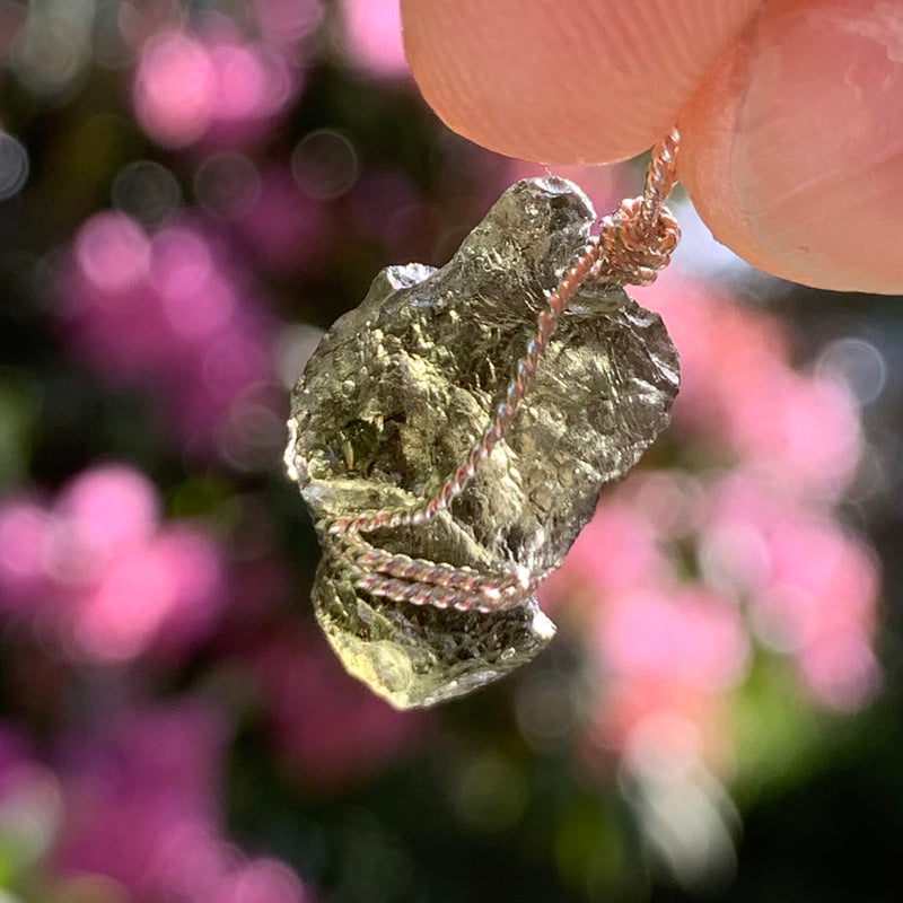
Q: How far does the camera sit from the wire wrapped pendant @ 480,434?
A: 5.7 cm or so.
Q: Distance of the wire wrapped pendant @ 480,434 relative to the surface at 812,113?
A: The distance is about 1.6 cm.
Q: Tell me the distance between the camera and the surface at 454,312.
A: 5.8 cm from the camera.
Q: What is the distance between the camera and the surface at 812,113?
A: Roughly 5.1 cm from the viewpoint.
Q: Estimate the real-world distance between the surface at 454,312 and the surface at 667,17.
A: Just about 1.3 cm.
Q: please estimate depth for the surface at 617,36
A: Around 5.0 cm.
